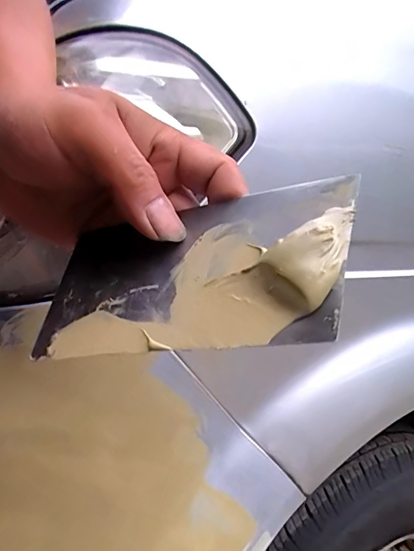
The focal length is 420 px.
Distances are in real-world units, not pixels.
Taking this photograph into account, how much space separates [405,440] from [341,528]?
0.170 m

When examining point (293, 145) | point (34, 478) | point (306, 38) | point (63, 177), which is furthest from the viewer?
point (293, 145)

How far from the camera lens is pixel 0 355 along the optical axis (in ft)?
1.052

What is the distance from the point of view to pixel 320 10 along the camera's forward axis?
53.3cm

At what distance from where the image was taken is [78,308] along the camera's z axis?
0.190 m

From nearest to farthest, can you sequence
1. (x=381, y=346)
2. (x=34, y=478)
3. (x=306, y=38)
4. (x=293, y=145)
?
1. (x=34, y=478)
2. (x=381, y=346)
3. (x=306, y=38)
4. (x=293, y=145)

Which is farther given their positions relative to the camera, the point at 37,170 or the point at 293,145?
the point at 293,145

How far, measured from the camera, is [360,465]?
538 mm

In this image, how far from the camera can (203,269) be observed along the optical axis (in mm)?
173

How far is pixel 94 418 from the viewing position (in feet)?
1.093

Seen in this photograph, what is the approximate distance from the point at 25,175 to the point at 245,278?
0.112 meters

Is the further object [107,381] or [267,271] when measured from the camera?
[107,381]

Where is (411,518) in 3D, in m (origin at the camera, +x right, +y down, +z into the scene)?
(0.264, 0.314, 0.549)

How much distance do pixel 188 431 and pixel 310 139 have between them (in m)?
0.704

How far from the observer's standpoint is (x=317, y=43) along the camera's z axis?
0.602 metres

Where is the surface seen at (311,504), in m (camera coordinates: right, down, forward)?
(0.121, 0.266, 0.492)

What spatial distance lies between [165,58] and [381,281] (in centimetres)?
32.1

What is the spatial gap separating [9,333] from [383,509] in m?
0.488

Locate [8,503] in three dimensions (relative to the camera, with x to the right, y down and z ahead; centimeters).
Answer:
(-14.6, 16.9, 31.3)

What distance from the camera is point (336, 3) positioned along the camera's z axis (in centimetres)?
47.0

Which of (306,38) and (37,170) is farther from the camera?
(306,38)

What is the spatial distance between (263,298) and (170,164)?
0.283 feet

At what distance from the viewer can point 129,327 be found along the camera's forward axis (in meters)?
0.169
